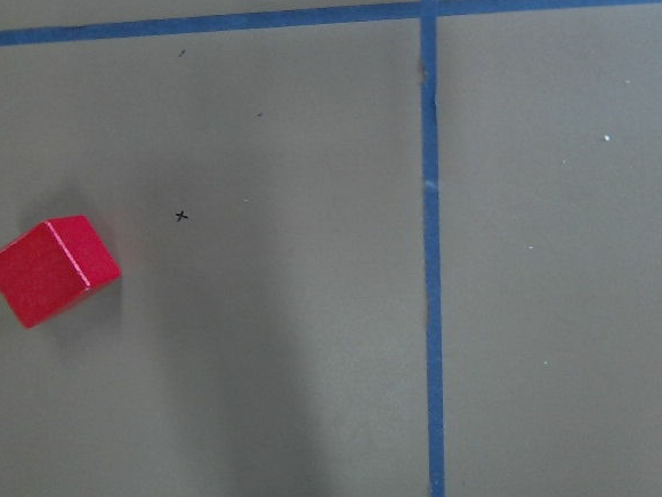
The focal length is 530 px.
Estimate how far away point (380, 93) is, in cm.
34.5
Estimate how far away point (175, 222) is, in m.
0.359
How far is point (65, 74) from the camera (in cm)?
35.7
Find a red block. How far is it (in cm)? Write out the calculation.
Location: (49, 269)
Opposite edges: (28, 232), (75, 303)
Size in the image = sqrt((75 - 28)**2 + (303 - 232)**2) = 85 px
Physical size ~ 5.1 cm
Depth = focal length * physical size / size in the image = 530 * 5.1 / 85 = 31.8 cm
